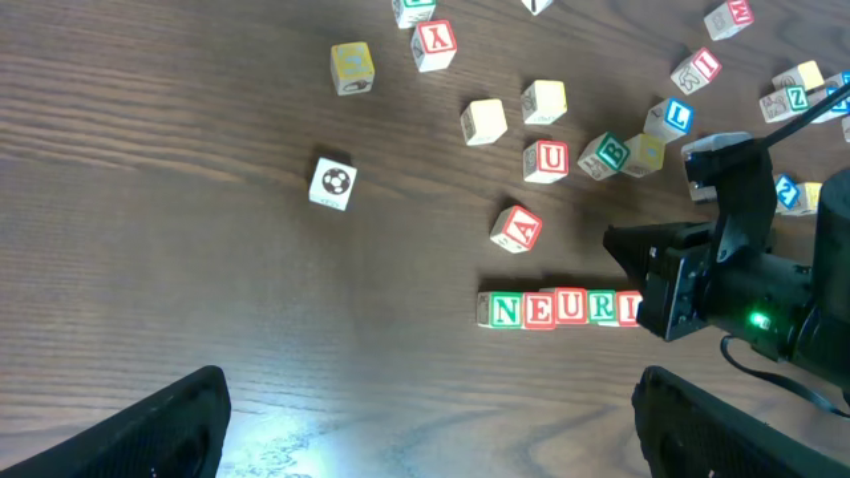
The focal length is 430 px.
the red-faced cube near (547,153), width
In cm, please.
About 3.9 cm
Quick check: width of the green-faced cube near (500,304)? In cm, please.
About 3.7 cm
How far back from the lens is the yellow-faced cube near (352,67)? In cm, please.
About 35.6 cm
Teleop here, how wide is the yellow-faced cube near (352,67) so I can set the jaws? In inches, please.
About 1.3 in
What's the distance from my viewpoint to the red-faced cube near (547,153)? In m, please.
About 0.390 m
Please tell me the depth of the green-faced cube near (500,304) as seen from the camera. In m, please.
About 0.358 m
